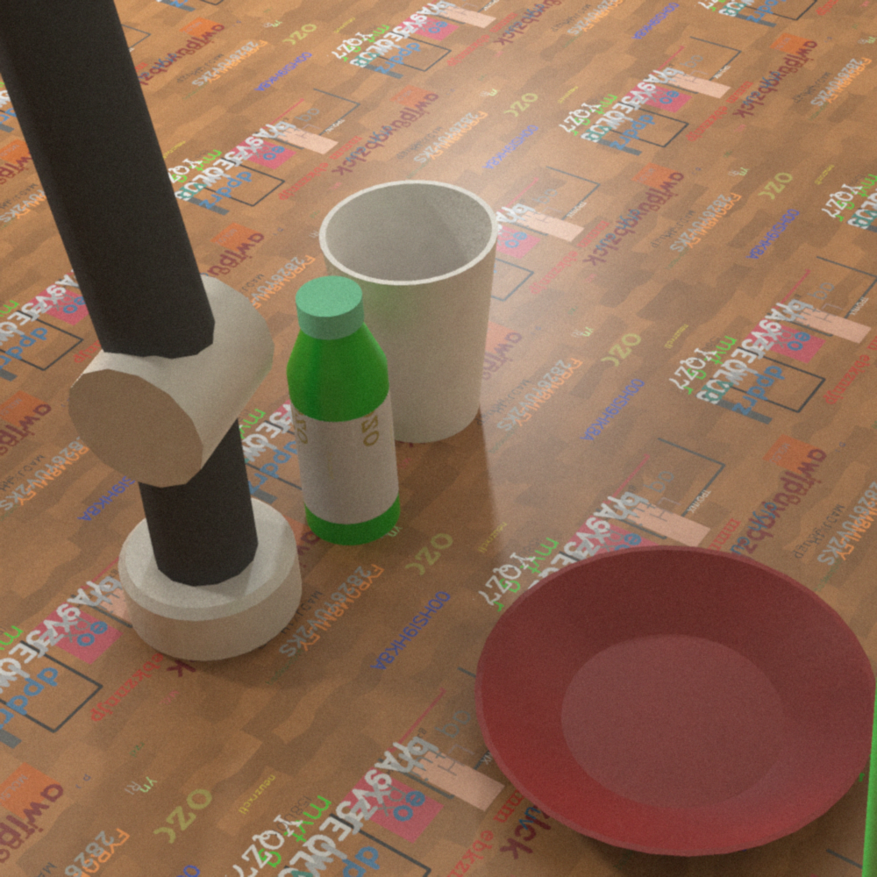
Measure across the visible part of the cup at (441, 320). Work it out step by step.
Physical size ≈ 12.6 cm
Endpoints: (386, 183), (477, 409)
Size in the image = √((477 − 386)² + (409 − 183)²) = 244 px
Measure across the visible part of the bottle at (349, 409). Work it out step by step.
Physical size ≈ 4.6 cm
Endpoints: (292, 415), (390, 405)
Size in the image = √((390 − 292)² + (415 − 405)²) = 99 px
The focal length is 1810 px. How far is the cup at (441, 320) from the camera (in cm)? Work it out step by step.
Distance from the camera = focal length × physical size ÷ size in the image = 1810 × 12.6 ÷ 244 = 93.5 cm
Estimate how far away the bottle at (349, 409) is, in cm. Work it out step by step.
Distance from the camera = focal length × physical size ÷ size in the image = 1810 × 4.6 ÷ 99 = 84.1 cm
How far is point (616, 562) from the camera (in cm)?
83.7
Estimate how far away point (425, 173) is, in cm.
112.3
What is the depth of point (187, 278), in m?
0.727
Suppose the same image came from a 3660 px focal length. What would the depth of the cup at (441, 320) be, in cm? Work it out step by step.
Distance from the camera = focal length × physical size ÷ size in the image = 3660 × 12.6 ÷ 244 = 189.0 cm
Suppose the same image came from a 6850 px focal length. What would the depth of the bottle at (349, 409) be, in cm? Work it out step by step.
Distance from the camera = focal length × physical size ÷ size in the image = 6850 × 4.6 ÷ 99 = 318.3 cm
